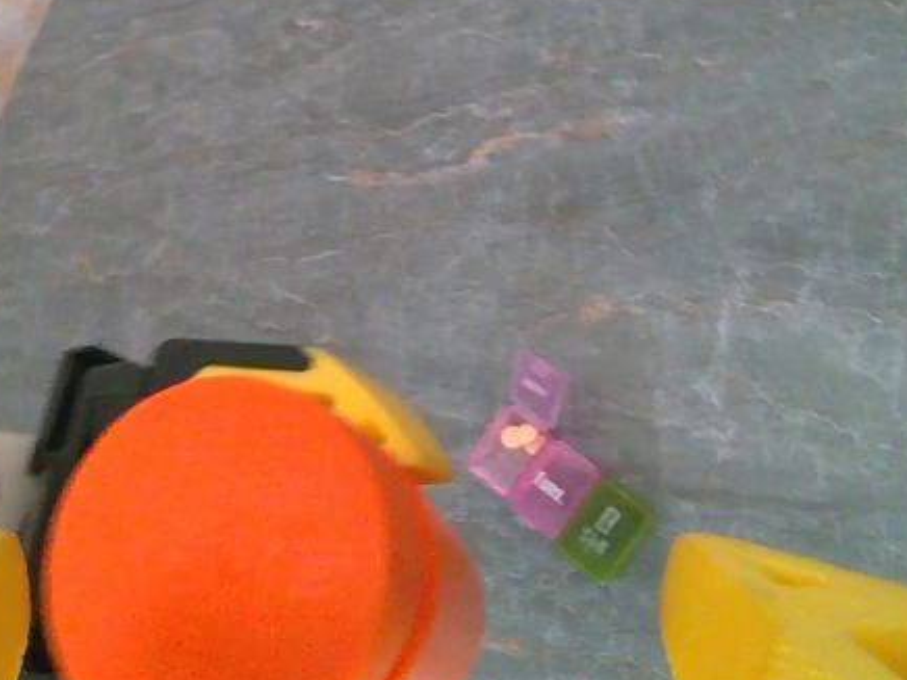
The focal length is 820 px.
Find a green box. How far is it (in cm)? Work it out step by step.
Location: (600, 541)
Edge pixels: (581, 568), (635, 494)
Span in pixels = √((635 - 581)² + (568 - 494)²) = 92 px
Physical span ≈ 4.1 cm
Depth = focal length · physical span / span in pixels = 820 · 4.1 / 92 = 36.5 cm
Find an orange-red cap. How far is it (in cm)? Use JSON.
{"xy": [236, 572], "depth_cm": 10.4}
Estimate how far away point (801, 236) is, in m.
0.374
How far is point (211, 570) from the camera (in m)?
0.105
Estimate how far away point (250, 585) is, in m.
0.103
